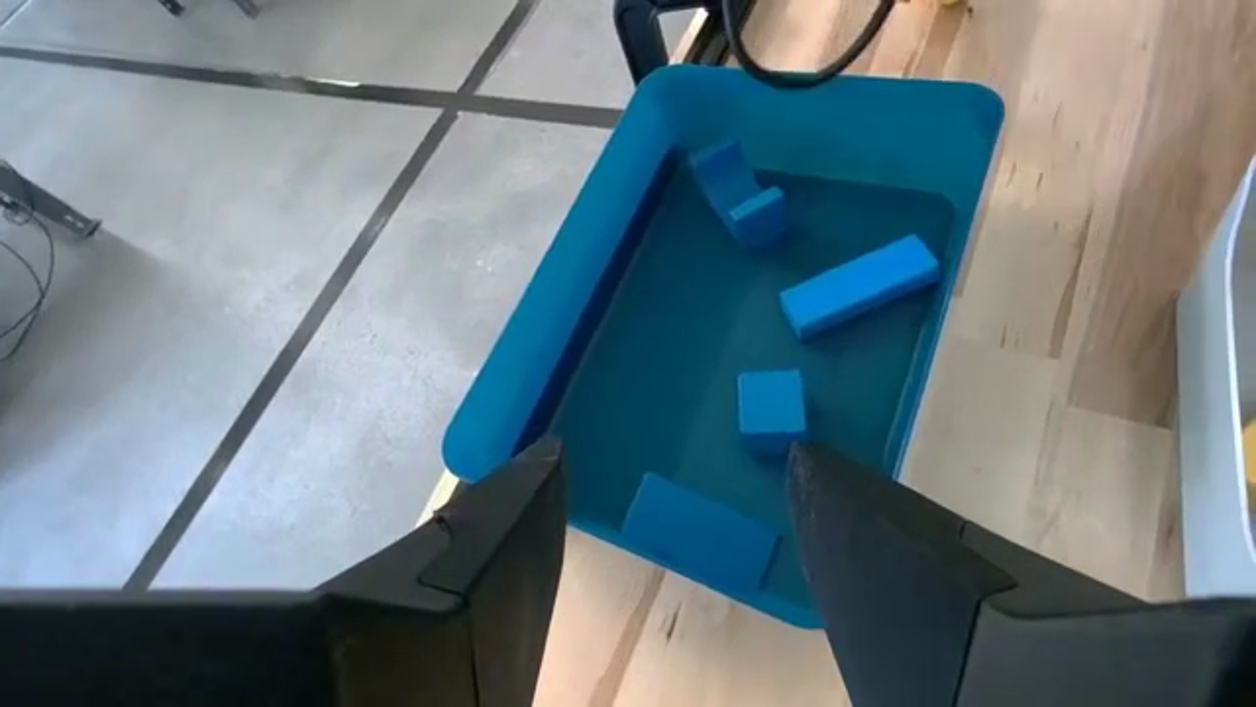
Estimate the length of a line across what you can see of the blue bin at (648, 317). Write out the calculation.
True size ≈ 25.0 cm
Opposite edges: (629, 548), (836, 81)
Size in the image = √((836 - 629)² + (548 - 81)²) = 511 px
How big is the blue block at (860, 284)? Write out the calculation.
True size ≈ 7.5 cm
Opposite edges: (788, 316), (930, 255)
Size in the image = √((930 - 788)² + (316 - 255)²) = 155 px
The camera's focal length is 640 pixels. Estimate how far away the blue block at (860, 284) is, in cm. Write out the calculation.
Distance = focal length · true size / size in the image = 640 · 7.5 / 155 = 31.0 cm
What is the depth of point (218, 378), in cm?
167.9
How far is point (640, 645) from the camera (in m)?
0.285
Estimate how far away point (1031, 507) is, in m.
0.263
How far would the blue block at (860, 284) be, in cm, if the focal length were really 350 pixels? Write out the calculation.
Distance = focal length · true size / size in the image = 350 · 7.5 / 155 = 16.9 cm
